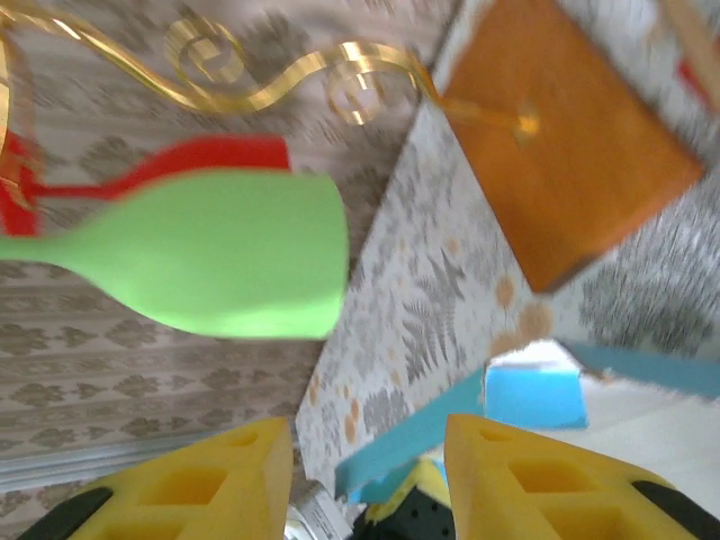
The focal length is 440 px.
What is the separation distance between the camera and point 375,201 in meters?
0.569

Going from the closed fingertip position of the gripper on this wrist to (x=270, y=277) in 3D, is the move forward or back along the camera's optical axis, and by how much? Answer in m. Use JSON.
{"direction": "forward", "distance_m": 0.090}

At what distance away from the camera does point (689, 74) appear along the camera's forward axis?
0.680 feet

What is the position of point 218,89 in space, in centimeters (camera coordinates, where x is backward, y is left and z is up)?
(-41.4, 13.7, 17.1)

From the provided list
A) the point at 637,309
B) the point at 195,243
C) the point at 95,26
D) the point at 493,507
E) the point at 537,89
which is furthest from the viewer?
the point at 95,26

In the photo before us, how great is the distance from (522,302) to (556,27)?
18.8cm

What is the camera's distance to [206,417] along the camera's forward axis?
2.804 feet

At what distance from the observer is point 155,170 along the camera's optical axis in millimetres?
287

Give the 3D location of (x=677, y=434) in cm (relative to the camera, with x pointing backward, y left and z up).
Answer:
(-22.9, -16.6, -8.7)

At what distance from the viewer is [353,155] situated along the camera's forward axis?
20.05 inches

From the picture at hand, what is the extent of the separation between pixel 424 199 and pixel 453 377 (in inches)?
7.16

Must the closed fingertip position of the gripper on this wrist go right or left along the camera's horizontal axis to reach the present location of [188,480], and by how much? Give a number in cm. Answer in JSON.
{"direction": "left", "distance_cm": 3.0}

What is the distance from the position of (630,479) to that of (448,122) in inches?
15.75

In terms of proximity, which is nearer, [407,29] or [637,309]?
[637,309]

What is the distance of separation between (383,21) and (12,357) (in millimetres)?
635

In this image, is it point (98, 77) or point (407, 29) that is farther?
point (407, 29)

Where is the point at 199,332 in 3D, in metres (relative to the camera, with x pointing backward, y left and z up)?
(-0.193, 0.072, -0.028)

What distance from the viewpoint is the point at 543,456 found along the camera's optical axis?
2.80 inches

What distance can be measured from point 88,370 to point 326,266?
0.633 meters

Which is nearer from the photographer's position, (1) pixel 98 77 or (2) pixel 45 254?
(2) pixel 45 254

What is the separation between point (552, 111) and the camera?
283 millimetres

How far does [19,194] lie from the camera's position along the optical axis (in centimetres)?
25.2

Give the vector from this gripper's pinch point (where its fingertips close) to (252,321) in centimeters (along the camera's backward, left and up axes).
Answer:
(-9.8, 4.9, 1.3)

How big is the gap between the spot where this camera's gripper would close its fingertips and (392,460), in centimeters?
14.8

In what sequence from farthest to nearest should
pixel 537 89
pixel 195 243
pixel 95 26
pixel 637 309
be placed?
pixel 95 26 → pixel 537 89 → pixel 637 309 → pixel 195 243

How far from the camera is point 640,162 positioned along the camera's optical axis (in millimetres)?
229

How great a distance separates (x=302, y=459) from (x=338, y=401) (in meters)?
0.262
